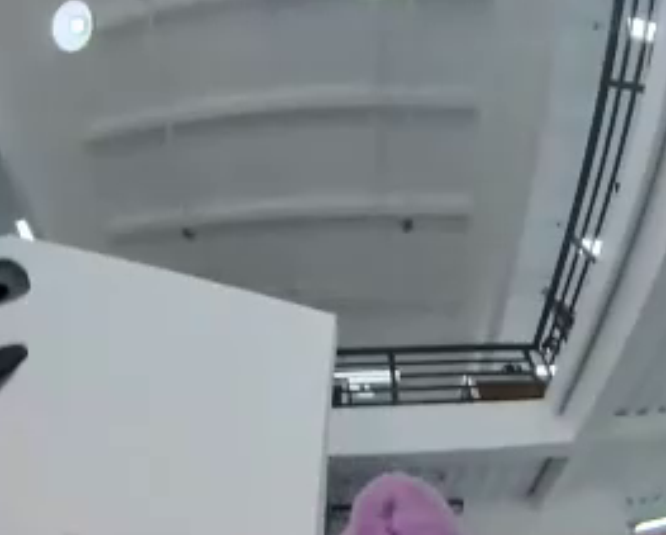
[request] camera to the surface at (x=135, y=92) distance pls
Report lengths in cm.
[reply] Somewhere near 480.4 cm.
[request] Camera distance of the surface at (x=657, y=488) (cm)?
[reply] It's roughly 302.6 cm from the lens.
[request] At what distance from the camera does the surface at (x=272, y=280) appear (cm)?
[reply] Around 586.5 cm.
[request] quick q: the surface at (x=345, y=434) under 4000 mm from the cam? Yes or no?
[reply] yes
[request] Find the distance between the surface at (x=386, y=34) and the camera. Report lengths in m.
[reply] It's 4.219 m away.
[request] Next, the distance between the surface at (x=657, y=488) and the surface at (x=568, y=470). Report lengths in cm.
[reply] Just about 203.6 cm.
